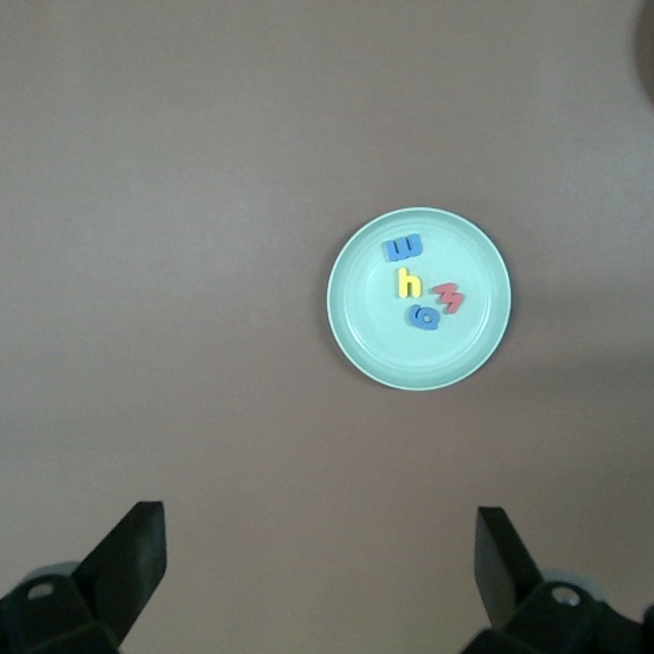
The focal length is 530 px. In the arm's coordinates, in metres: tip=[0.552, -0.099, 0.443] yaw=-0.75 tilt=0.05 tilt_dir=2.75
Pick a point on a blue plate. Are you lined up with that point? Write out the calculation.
Blue plate: pixel (418, 296)
Going straight down, the gripper lands at: (362, 347)
Gap right in the image ≈ 0.065 m
Gap up in the image ≈ 0.056 m
Image right, in the arm's axes = (cos(yaw), sin(yaw)) = (cos(-0.75), sin(-0.75)) = (0.732, -0.682)
Image up, in the arm's axes = (-sin(yaw), cos(yaw)) = (0.682, 0.732)
Move = gap right * image right + gap up * image up = 0.065 * (0.732, -0.682) + 0.056 * (0.682, 0.732) = (0.086, -0.003) m
Goal = tip + move = (0.552, -0.099) + (0.086, -0.003) = (0.638, -0.102) m
Length of the move = sqrt(0.086^2 + (-0.003)^2) = 0.086 m
Lined up (within 0.02 m)? 0.086 >= 0.02, so no
